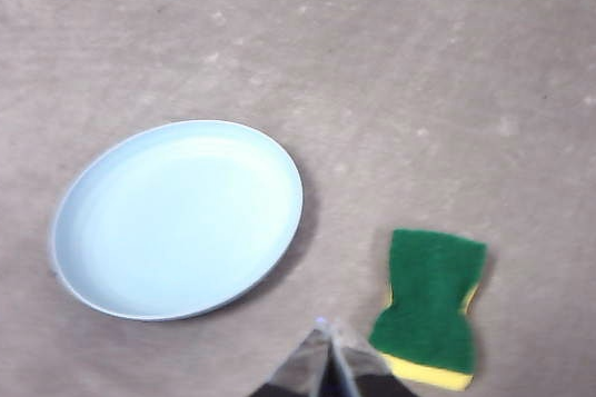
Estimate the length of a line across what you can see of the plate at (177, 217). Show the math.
Actual size: about 19.5 cm
Edges: (51, 257), (302, 185)
Size in the image = sqrt((302 - 51)^2 + (257 - 185)^2) = 261 px
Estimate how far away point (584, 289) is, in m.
0.362
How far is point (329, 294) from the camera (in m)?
0.377
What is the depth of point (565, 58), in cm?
50.5
